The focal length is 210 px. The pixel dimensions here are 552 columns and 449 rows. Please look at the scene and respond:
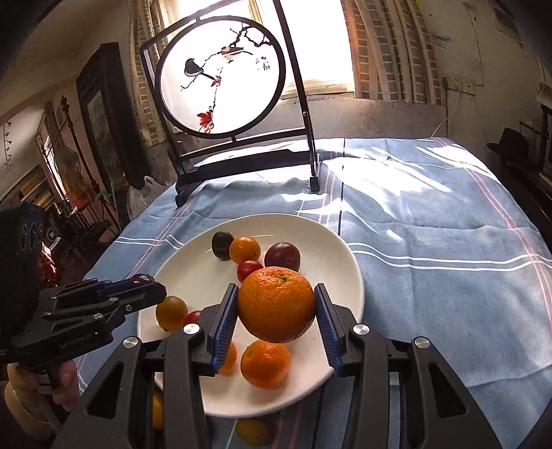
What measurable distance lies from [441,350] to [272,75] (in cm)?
51.0

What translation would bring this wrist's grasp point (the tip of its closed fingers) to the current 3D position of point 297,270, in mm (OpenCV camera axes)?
(21, 3, 102)

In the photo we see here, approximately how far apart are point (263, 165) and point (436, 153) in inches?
18.48

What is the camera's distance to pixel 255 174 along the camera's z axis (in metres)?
0.525

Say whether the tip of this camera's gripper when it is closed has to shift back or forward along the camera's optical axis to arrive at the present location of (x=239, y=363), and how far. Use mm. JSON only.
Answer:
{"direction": "forward", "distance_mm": 43}

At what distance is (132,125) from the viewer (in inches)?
46.04

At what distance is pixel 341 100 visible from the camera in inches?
34.73

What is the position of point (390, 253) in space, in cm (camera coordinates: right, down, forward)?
(14.2, 2.3, 24.1)

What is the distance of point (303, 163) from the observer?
449 millimetres

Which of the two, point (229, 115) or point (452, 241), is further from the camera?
point (229, 115)

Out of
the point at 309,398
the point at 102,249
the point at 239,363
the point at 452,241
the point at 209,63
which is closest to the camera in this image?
the point at 309,398

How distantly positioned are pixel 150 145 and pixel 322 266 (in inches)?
48.63

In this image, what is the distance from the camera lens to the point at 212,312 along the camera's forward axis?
0.092 m

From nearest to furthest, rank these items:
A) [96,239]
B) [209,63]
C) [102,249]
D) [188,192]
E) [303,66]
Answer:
[209,63] → [188,192] → [303,66] → [102,249] → [96,239]

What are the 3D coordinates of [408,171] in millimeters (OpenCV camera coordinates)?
(287, -140, 387)

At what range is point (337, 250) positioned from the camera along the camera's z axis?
0.740 feet

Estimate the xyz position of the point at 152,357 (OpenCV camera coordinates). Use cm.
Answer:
(-4.8, 4.7, 6.1)

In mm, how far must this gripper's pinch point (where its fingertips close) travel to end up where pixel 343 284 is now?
96

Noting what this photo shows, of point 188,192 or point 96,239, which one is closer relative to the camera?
point 188,192

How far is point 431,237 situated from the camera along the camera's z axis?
0.790 ft

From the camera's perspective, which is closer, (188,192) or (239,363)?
(239,363)

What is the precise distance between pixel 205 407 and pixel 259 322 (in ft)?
0.351

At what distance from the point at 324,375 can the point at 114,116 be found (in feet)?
5.826

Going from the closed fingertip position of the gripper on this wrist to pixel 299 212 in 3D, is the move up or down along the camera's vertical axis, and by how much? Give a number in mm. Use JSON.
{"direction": "up", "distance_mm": 74}

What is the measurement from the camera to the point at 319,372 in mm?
130

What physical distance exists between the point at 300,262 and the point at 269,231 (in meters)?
0.066

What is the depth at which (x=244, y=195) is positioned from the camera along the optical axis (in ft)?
1.479
